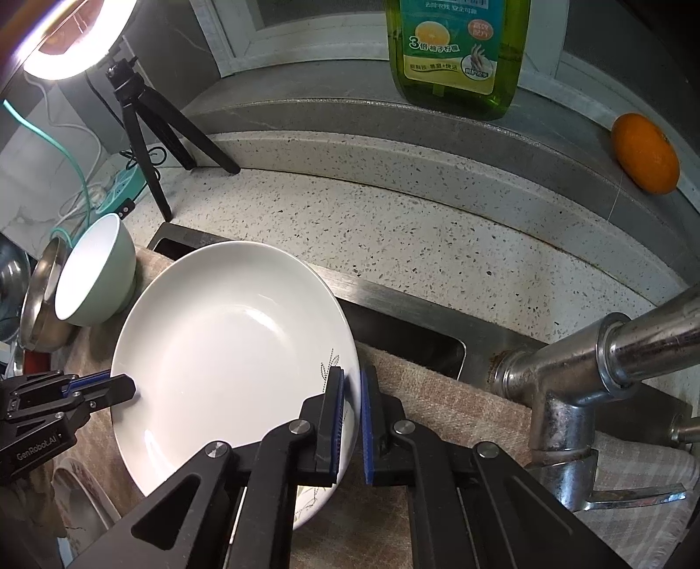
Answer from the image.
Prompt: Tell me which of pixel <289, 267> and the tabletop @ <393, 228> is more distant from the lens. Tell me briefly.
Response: That would be the tabletop @ <393, 228>.

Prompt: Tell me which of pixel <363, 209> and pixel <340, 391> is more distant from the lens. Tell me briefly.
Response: That would be pixel <363, 209>.

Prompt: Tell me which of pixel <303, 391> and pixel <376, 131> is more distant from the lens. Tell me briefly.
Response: That would be pixel <376, 131>.

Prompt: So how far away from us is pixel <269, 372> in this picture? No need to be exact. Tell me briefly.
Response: Around 15 cm.

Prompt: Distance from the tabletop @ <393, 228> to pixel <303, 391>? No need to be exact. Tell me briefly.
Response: The distance is about 15 cm.

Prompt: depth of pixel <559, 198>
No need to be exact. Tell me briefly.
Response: Close to 15 cm.

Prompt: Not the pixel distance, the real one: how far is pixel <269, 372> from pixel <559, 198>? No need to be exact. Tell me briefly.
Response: They're about 24 cm apart.

